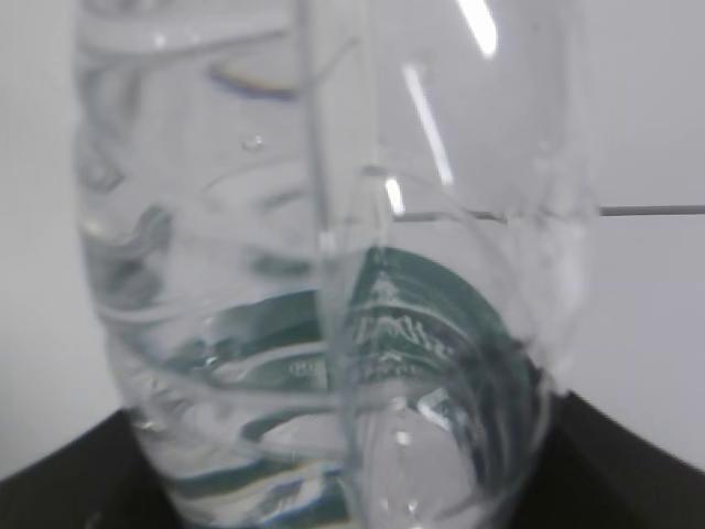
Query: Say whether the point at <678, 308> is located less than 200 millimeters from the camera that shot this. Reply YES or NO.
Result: NO
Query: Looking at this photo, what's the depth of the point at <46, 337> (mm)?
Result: 284 millimeters
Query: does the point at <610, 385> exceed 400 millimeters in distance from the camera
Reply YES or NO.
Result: NO
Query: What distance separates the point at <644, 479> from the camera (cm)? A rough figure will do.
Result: 6 centimeters
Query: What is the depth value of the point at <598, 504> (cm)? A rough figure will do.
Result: 6 centimeters
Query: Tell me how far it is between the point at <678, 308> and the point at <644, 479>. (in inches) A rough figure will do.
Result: 9 inches
